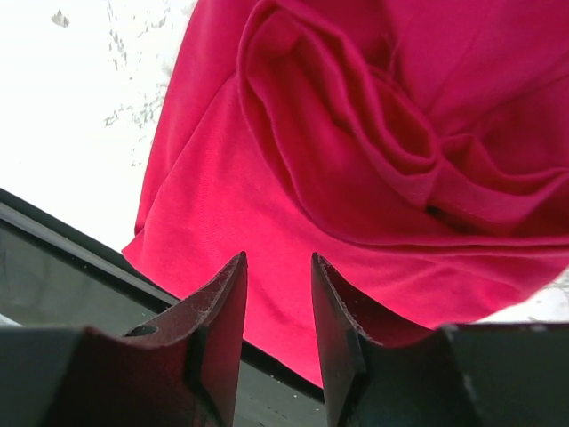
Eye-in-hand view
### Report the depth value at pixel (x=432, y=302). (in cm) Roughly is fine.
18cm

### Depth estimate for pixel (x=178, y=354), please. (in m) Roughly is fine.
0.05m

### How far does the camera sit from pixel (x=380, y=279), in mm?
179mm

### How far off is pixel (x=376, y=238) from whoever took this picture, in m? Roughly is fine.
0.15m

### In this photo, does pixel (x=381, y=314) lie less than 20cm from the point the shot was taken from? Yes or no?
yes

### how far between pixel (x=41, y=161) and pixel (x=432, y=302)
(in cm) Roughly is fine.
26cm

